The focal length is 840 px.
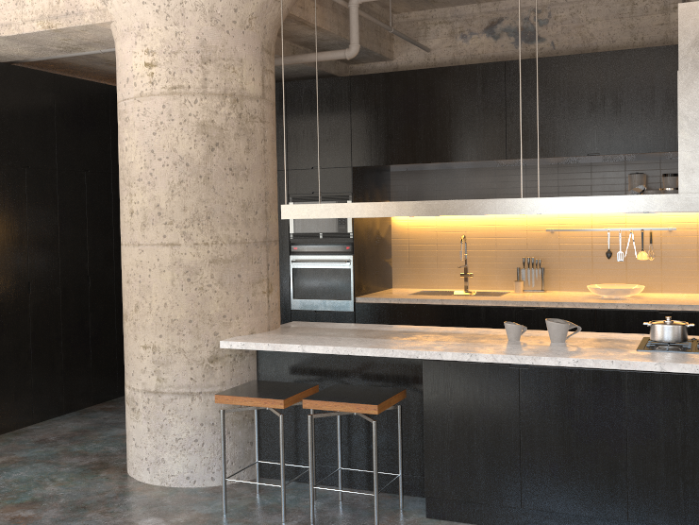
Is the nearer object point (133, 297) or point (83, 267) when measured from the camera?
point (133, 297)

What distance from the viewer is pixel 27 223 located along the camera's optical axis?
7.03 meters

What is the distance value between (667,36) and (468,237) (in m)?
2.61

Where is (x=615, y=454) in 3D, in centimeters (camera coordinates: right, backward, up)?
(136, -431, -98)

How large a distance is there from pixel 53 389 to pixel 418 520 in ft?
13.0

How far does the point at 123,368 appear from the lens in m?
8.18

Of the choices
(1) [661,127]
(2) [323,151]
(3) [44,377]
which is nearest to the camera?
(1) [661,127]

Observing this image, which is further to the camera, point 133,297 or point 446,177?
point 446,177

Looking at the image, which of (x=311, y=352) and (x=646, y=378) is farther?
(x=311, y=352)

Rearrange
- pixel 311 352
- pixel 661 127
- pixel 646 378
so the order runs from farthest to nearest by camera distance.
pixel 661 127
pixel 311 352
pixel 646 378

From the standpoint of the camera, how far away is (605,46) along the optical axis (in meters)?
7.80

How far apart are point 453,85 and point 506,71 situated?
478 millimetres

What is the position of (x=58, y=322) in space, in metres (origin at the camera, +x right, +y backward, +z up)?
(-2.57, -7.36, -0.53)

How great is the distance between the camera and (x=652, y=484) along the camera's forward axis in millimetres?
4248

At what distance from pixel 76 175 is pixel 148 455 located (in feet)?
10.4

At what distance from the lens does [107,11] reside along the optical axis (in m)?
5.44

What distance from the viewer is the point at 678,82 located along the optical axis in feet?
14.3

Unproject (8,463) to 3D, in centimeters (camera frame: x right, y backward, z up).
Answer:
(-244, -600, -143)

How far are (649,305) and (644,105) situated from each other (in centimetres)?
162

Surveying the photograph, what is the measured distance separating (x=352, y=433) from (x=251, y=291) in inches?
44.2

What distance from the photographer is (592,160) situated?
25.1ft

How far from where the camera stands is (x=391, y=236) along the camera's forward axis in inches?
345

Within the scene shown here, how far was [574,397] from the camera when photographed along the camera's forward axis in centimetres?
438
